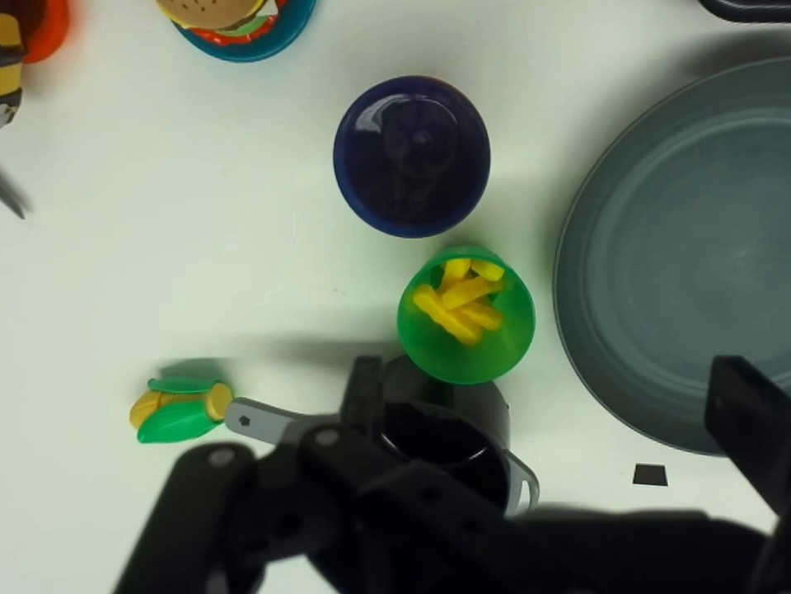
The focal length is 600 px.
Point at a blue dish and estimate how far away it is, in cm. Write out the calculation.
Pixel: (413, 159)
Edges: (412, 77), (412, 237)
Size in the image = 237 - 77 = 160 px
True size ~ 7.7 cm
Distance from the camera = focal length * true size / size in the image = 600 * 7.7 / 160 = 28.9 cm
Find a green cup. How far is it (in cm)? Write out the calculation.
Pixel: (457, 364)
Edges: (418, 366), (513, 271)
Size in the image = sqrt((513 - 418)**2 + (366 - 271)**2) = 134 px
True size ~ 7.8 cm
Distance from the camera = focal length * true size / size in the image = 600 * 7.8 / 134 = 34.9 cm
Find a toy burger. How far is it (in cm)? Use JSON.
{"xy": [241, 30], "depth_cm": 33.5}
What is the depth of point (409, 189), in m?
0.31
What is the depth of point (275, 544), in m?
0.11
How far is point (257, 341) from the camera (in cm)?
43.8
